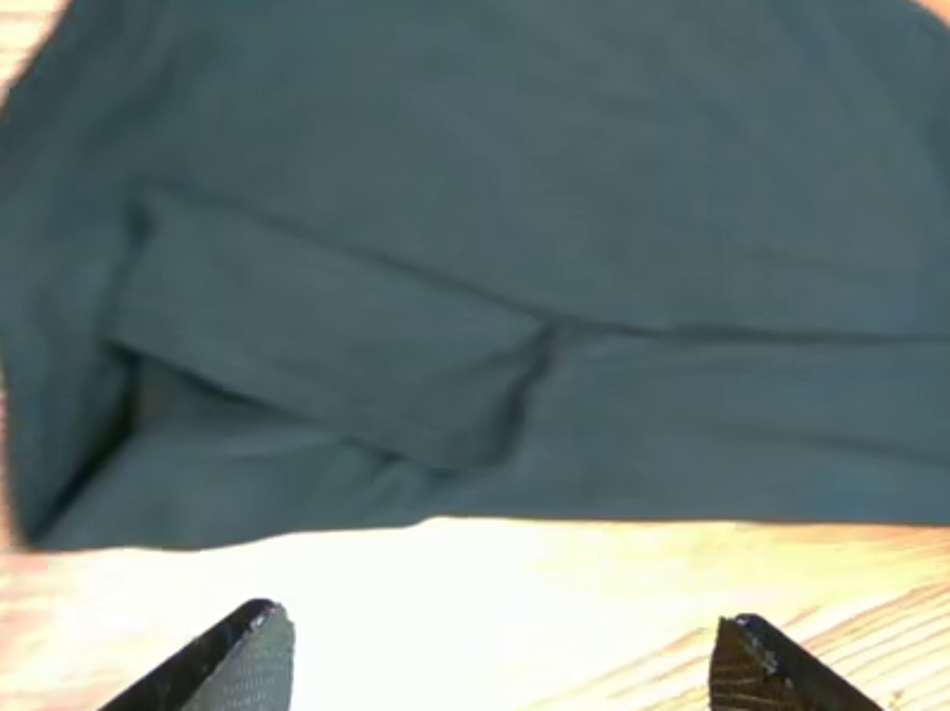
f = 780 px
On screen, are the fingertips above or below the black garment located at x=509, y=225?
Below.
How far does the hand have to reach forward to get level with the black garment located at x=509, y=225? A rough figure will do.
~10 inches.
